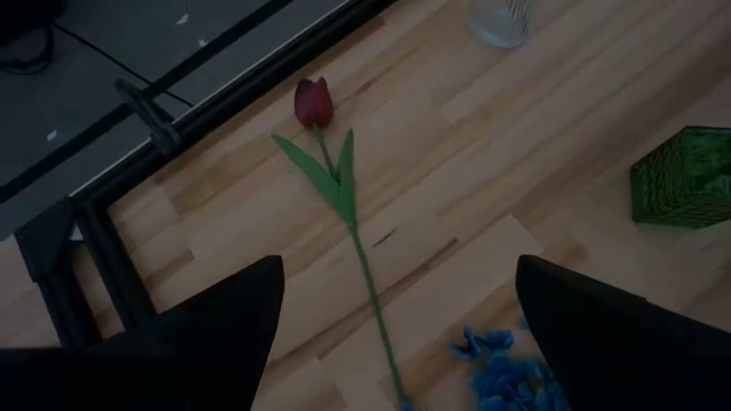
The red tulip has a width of 34 millimetres.
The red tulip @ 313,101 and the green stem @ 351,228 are 125 millimetres apart.
